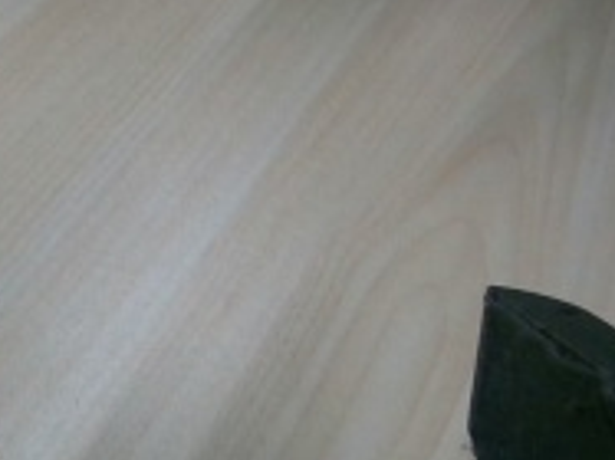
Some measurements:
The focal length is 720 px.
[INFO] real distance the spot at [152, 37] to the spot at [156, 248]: 70 millimeters.
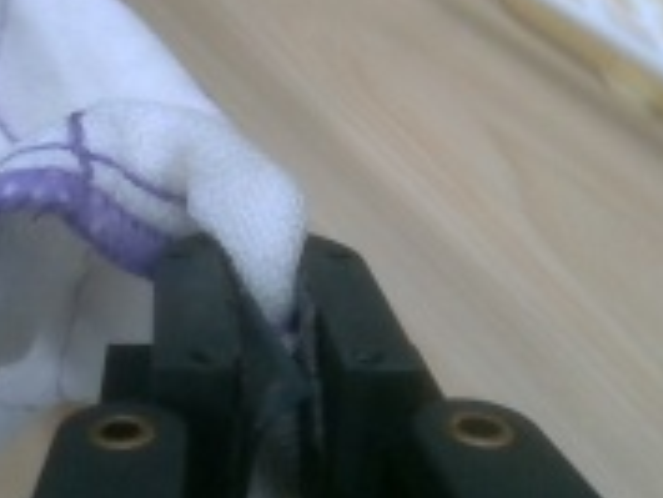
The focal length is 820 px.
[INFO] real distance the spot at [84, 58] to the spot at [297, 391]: 95 millimeters.
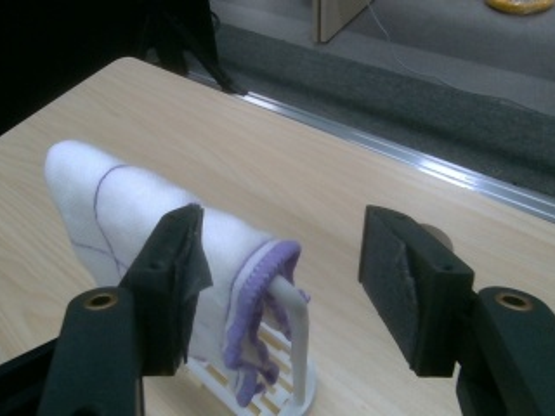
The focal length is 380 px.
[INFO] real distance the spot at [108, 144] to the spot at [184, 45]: 1181 millimeters.
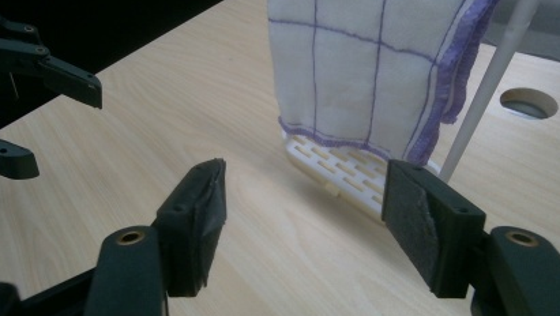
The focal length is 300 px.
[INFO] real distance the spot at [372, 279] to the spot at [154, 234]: 207 millimeters.
